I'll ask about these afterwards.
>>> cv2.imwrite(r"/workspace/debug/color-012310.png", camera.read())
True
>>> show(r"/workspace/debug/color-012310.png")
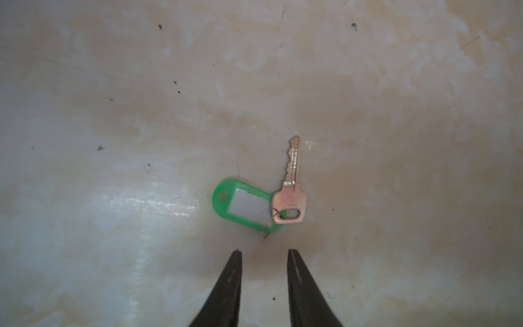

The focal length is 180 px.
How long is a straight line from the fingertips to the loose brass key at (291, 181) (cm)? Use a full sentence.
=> Measured from the fingertips, the loose brass key at (291, 181) is 4.7 cm away.
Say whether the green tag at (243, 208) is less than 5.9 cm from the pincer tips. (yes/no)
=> yes
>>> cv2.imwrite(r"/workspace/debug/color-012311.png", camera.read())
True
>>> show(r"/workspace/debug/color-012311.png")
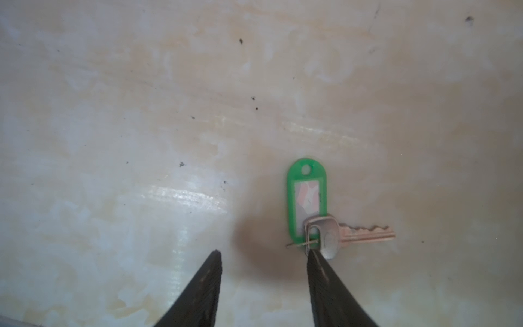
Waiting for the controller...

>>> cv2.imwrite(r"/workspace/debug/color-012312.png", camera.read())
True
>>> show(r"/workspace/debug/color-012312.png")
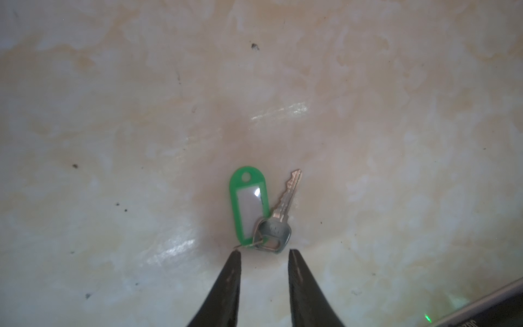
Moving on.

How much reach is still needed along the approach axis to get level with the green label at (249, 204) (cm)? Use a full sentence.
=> The forward offset of the green label at (249, 204) from the gripper's fingertips along the tool axis is 2.7 cm.
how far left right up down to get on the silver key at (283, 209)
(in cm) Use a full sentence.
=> Before approaching the silver key at (283, 209), the arm must first move 1.4 cm right and 0.6 cm up.
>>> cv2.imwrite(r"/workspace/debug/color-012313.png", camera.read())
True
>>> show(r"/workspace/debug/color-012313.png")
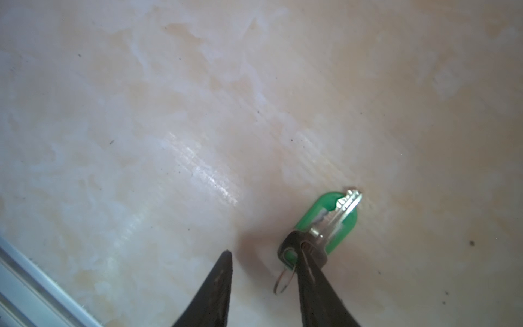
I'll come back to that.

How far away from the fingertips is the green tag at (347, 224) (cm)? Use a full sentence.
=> The gap between the jaw tips and the green tag at (347, 224) is about 4.7 cm.
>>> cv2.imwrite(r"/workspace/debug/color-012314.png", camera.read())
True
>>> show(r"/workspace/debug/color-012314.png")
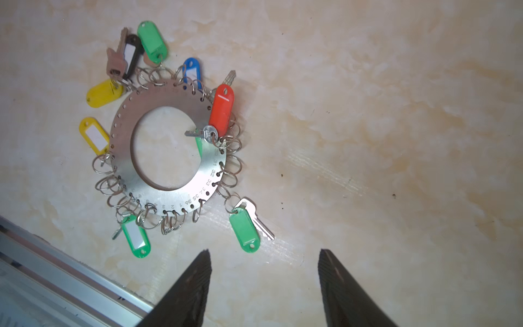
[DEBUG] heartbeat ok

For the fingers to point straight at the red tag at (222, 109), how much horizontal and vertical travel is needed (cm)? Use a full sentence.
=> For a straight-on approach to the red tag at (222, 109), shift the end effector 3.9 cm left and 4.5 cm up.
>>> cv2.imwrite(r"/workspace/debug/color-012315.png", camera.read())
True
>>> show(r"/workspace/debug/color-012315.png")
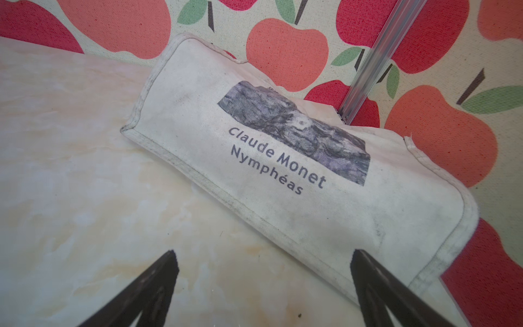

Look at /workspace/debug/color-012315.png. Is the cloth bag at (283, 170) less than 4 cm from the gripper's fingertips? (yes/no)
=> no
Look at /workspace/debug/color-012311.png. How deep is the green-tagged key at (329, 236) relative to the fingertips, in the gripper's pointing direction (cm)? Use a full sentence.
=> Depth-wise, along the approach, the green-tagged key at (329, 236) lies in front of the fingers by 1.4 cm.
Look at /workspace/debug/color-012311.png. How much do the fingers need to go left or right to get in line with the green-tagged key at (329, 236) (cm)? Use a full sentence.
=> Relative to the jaws, the side-to-side position of the green-tagged key at (329, 236) is 4.0 cm right.
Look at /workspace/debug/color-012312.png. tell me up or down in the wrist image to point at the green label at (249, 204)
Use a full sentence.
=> In the camera picture, the jaws need to travel toward the green label at (249, 204) by going up.
